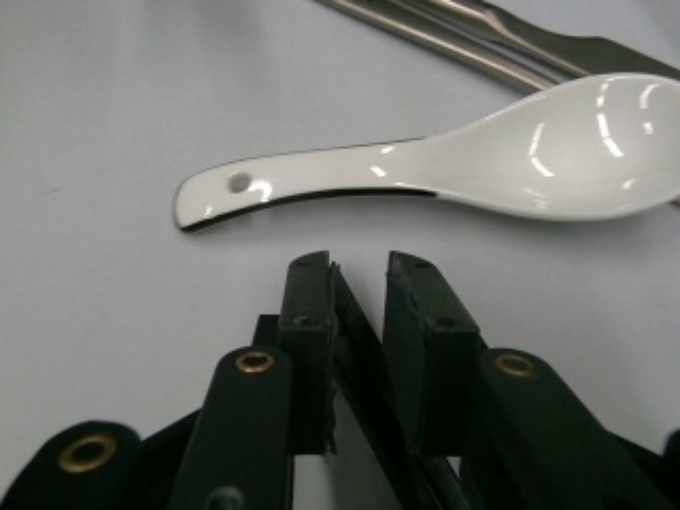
How far does the camera sit from the spoon at column 498, row 160? Round it.
0.12 m

What is the range offset of the surface at column 149, row 83 behind the surface at column 164, row 328? Round it.
0.03 m

Of the two, the surface at column 49, row 122 and the surface at column 47, row 287, which is closest to the camera?
the surface at column 47, row 287

Guess how far the surface at column 270, row 234 is from the lens. Round it.
0.12 m

Between the spoon at column 498, row 160 and the surface at column 47, row 287, what's the distance? Round it.
0.12 m

